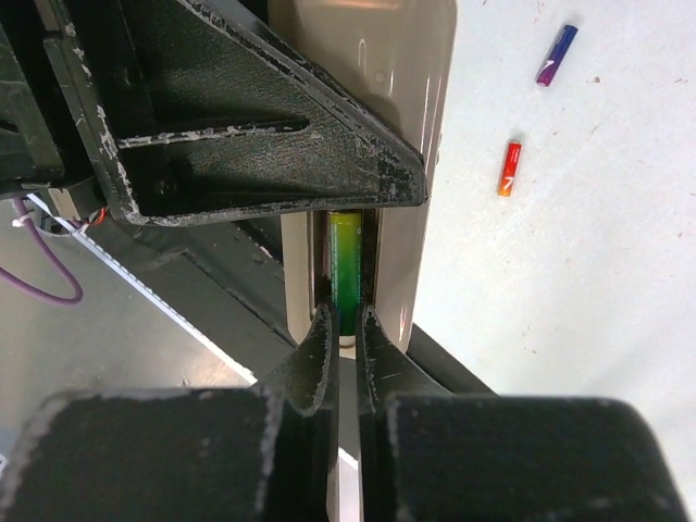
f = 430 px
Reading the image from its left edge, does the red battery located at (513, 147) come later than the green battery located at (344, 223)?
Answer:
yes
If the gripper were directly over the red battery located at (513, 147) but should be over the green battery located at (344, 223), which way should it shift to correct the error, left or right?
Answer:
left
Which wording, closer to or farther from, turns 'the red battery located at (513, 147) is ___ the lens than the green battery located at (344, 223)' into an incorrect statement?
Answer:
closer to
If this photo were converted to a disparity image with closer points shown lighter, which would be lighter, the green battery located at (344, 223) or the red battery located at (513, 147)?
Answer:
the green battery
